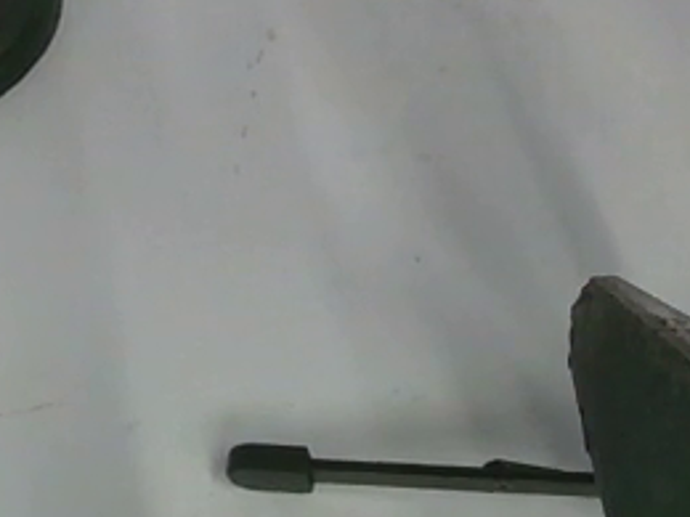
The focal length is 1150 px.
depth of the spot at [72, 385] 31.1 centimeters
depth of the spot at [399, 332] 32.8 centimeters
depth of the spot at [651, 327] 12.7 centimeters
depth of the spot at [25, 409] 30.6 centimeters
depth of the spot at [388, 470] 30.1 centimeters
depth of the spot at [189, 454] 30.4 centimeters
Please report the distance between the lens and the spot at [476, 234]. 34.7 centimeters
